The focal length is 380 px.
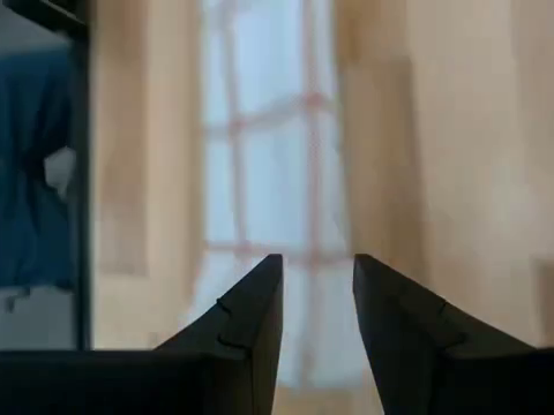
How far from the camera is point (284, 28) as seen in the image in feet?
0.787

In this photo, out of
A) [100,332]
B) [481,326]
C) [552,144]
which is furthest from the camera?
[100,332]

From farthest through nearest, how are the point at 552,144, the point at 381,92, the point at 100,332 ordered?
the point at 100,332 → the point at 381,92 → the point at 552,144

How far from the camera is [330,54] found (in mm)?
225

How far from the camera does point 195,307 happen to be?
0.242 metres

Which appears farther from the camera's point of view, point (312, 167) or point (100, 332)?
point (100, 332)

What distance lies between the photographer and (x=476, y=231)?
0.181 meters

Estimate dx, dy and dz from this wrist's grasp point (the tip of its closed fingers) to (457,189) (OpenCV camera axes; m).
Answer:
(0.078, -0.028, 0.078)

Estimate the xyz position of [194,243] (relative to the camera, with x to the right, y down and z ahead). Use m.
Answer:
(-0.054, 0.024, 0.248)

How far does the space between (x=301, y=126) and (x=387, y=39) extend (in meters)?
0.069

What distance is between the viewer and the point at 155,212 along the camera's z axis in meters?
0.264

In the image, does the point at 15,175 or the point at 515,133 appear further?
the point at 15,175

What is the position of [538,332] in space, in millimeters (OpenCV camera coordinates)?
(119, 57, 166)

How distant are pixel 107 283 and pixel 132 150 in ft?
0.325

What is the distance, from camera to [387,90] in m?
0.208

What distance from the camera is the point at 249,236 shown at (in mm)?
232

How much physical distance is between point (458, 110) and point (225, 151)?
0.140m

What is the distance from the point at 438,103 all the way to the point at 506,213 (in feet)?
0.219

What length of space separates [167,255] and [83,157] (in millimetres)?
118

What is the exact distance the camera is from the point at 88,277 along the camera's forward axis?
284 mm

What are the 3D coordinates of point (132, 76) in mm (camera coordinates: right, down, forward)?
(-111, -101, 290)

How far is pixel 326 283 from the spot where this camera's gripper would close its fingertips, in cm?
10.4

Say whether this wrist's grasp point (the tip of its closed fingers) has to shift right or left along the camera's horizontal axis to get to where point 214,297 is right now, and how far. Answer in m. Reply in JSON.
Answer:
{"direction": "left", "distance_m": 0.053}

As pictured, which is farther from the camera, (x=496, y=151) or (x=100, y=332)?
(x=100, y=332)

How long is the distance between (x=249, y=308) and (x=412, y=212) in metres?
0.147

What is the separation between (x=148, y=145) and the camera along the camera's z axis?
10.80 inches

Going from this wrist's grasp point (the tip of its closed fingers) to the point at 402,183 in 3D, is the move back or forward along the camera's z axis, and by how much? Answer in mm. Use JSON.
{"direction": "forward", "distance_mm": 90}
